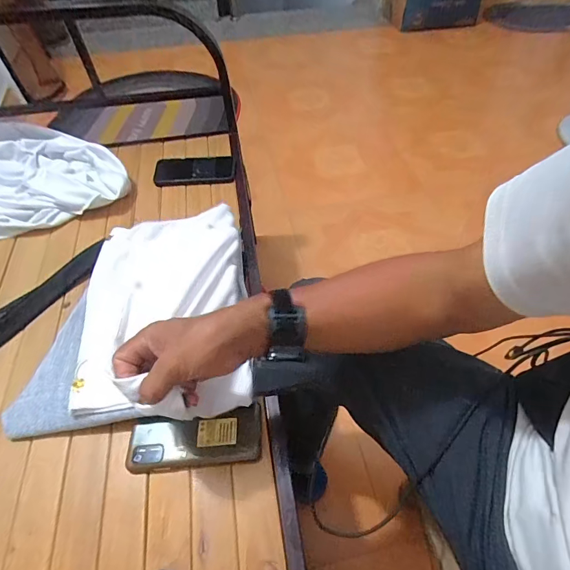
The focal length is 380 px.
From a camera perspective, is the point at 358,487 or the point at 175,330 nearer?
the point at 175,330

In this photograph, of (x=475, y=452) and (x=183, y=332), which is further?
(x=475, y=452)

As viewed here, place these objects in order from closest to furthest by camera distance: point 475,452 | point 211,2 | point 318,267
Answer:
point 475,452 → point 318,267 → point 211,2

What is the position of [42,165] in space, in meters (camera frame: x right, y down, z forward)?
(-0.492, -0.241, 0.842)

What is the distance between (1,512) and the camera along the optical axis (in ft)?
1.458

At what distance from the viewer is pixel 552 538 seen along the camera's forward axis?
0.934ft

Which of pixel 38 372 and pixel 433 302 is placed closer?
pixel 433 302

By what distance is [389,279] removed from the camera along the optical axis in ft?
1.208

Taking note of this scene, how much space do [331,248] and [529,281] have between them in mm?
962

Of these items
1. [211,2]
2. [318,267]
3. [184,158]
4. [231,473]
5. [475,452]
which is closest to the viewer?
[475,452]

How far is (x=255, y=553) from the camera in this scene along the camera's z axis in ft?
1.288

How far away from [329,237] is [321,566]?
88.9 centimetres

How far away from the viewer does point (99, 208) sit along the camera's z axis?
2.518 ft

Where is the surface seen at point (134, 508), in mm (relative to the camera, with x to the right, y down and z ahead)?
(-172, 258, 433)

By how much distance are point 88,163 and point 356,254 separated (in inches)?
28.93

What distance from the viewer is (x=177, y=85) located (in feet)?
6.103

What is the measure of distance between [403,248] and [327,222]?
0.262m

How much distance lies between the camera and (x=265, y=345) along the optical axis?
36.6 centimetres

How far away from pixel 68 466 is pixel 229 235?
37.5 cm

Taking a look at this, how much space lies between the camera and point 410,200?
1.326m

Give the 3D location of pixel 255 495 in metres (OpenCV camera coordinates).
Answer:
(-0.033, 0.248, 0.432)

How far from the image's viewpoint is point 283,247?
1226mm

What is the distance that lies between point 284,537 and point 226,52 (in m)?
1.782
